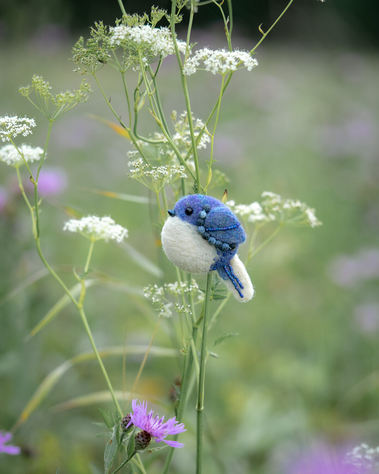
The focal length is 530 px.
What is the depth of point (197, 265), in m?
0.33
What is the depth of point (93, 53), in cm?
34.1
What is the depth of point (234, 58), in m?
0.33
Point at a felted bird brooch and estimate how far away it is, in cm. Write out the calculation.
Location: (207, 241)
Edges: (176, 203), (251, 296)
Apparent span = √((251 - 176)² + (296 - 203)²) = 119 px
Physical span ≈ 7.3 cm
Depth = focal length · physical span / apparent span = 530 · 7.3 / 119 = 32.5 cm
